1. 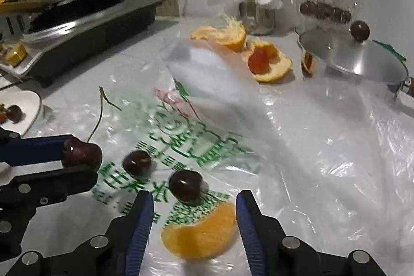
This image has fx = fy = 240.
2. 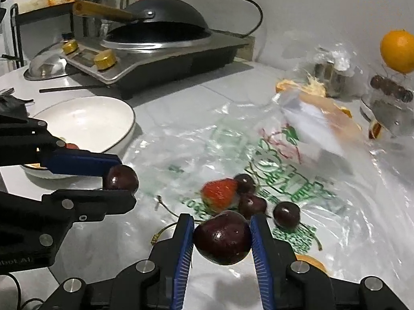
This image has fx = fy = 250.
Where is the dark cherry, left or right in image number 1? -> Left.
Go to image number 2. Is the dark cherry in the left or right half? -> Right.
